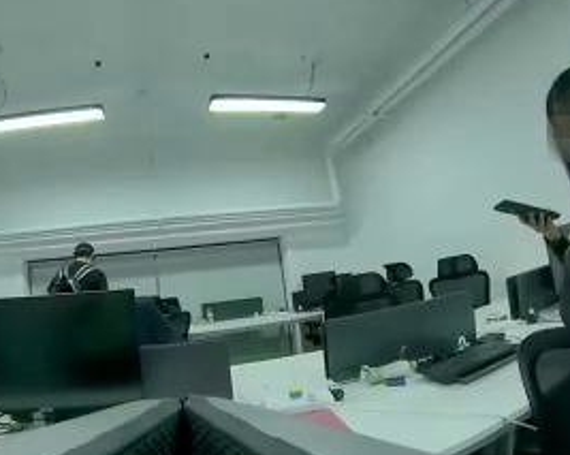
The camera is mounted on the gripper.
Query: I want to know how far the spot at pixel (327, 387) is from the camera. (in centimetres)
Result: 117.1 centimetres.
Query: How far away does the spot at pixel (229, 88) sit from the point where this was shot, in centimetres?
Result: 341.9 centimetres.
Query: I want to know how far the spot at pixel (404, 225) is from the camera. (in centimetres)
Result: 378.4 centimetres.
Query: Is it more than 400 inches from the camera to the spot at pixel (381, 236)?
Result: No.
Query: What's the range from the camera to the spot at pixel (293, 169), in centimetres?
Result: 463.2 centimetres.
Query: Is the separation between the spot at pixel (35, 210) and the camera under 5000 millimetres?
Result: Yes.
